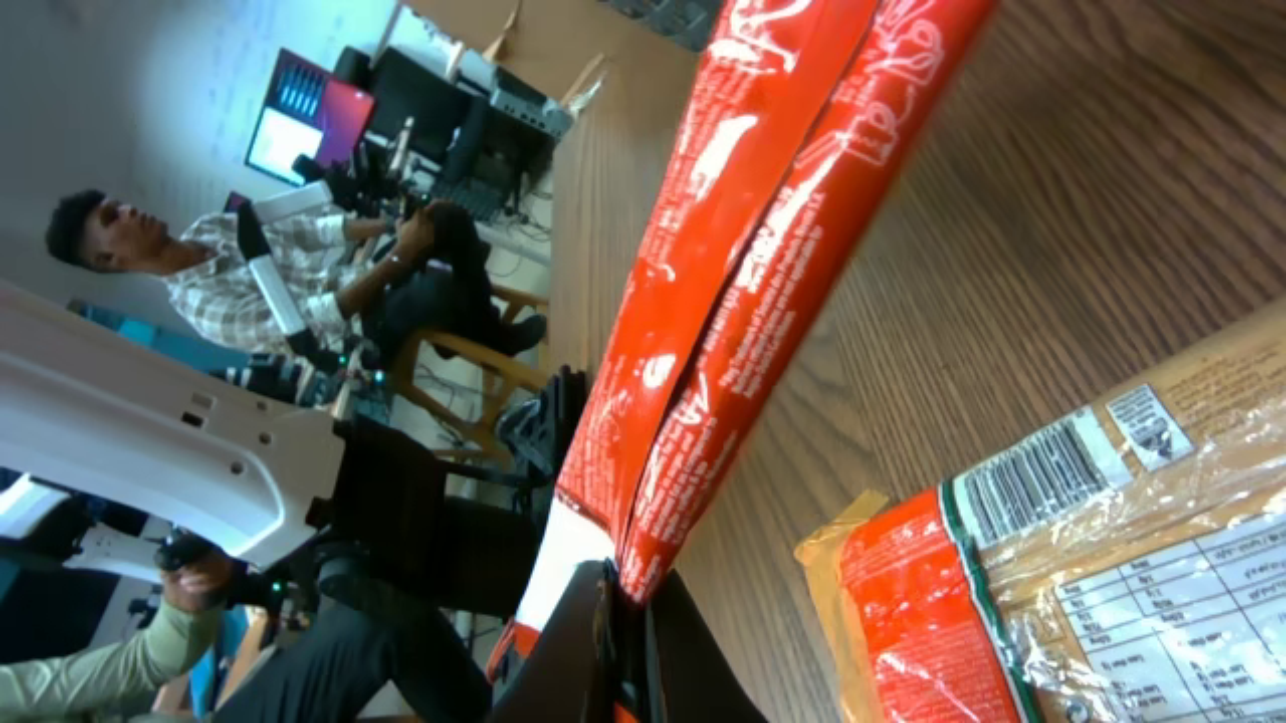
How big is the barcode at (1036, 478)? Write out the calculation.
Actual size ≈ 4.1 cm
Opposite edges: (963, 514), (1108, 444)
Apparent size = √((1108 - 963)² + (514 - 444)²) = 161 px
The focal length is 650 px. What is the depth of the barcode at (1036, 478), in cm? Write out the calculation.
Depth = focal length · actual size / apparent size = 650 · 4.1 / 161 = 16.6 cm
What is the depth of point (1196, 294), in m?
0.185
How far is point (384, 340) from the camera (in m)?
1.818
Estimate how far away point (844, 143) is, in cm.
6.2
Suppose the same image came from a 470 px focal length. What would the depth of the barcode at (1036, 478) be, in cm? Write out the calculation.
Depth = focal length · actual size / apparent size = 470 · 4.1 / 161 = 12.0 cm
